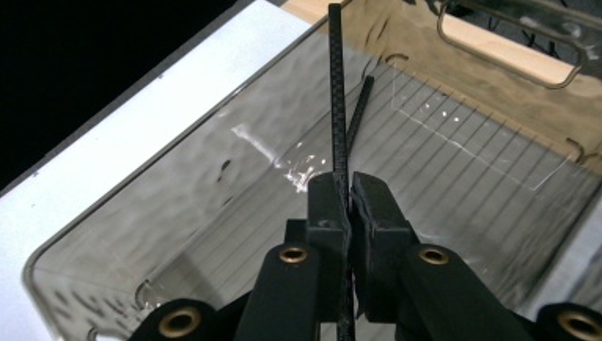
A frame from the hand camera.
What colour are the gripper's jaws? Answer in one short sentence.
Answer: The gripper's jaws are black.
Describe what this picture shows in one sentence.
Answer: A black gripper is holding a thin, dark stick over a see-through plastic bin with a ribbed bottom.
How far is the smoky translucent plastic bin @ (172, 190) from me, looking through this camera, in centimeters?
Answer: Roughly 18.4cm.
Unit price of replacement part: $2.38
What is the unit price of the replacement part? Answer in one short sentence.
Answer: The unit price is $2.38.
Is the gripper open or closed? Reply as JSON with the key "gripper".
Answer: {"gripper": "closed"}
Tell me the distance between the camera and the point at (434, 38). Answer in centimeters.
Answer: That's 23.6cm.
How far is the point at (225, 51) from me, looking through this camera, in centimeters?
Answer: Maybe 30.5cm.
